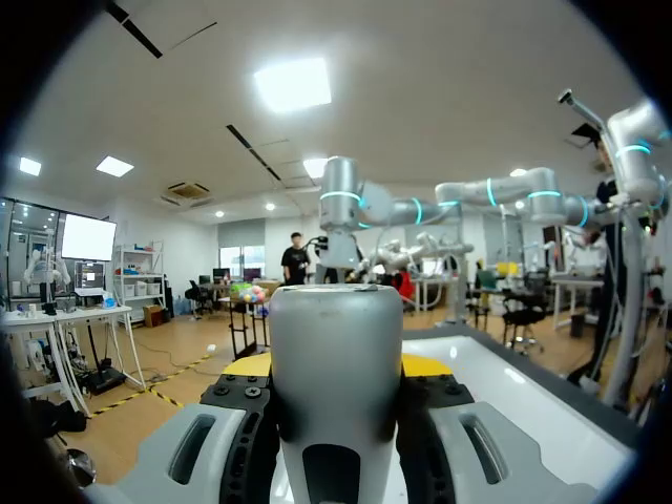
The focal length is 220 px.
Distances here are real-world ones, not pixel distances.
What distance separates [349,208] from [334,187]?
2.52 inches

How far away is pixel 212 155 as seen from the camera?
2426mm

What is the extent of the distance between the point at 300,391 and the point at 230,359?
272.8 centimetres

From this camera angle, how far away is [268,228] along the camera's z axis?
5183mm

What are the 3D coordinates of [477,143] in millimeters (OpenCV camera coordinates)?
(1865, -1595, 2325)

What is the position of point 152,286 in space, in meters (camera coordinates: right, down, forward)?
(-3.818, 0.539, 3.294)

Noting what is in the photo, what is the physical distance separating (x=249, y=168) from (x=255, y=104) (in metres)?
1.49

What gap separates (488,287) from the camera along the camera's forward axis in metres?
2.14

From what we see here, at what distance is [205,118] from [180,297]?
431.2cm

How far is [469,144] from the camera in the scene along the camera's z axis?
2389mm

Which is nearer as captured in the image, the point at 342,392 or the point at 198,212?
the point at 342,392

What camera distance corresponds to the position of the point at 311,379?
2.60 inches

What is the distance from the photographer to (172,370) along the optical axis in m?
1.63

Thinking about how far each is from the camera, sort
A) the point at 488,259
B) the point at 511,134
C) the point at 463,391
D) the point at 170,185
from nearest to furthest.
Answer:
the point at 463,391
the point at 511,134
the point at 170,185
the point at 488,259

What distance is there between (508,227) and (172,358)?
6.34 metres

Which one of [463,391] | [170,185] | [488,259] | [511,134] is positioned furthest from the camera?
[488,259]

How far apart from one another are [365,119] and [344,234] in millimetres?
2206

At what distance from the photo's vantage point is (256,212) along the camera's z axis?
4959 millimetres

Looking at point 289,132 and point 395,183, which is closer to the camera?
point 289,132

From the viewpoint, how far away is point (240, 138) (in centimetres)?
218.9

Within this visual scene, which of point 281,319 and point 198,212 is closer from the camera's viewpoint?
point 281,319

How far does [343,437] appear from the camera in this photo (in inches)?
2.47

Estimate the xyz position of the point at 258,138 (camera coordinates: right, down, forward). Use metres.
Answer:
(-0.992, -1.467, 2.268)
